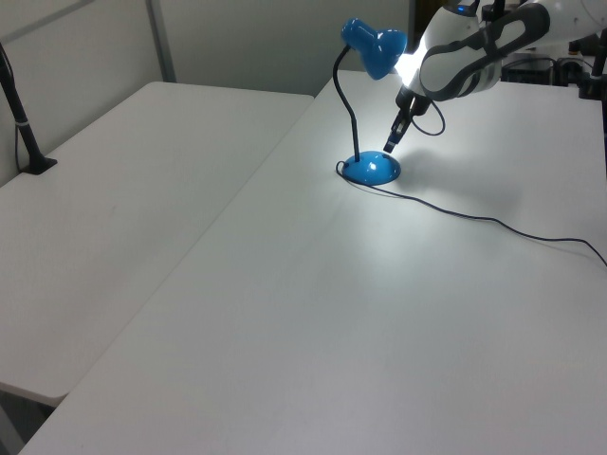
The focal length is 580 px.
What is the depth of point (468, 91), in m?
1.107
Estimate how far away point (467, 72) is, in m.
1.036
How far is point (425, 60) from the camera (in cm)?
108.2
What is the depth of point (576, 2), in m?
0.914
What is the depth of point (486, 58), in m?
1.006
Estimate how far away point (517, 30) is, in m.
0.960
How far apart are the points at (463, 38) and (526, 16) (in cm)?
19.1
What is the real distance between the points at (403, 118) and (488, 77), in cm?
21.8
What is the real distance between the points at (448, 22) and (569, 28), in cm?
24.8
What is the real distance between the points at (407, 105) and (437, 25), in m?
0.183
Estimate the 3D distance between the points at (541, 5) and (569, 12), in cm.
4.6
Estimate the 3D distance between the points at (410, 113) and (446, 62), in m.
0.222
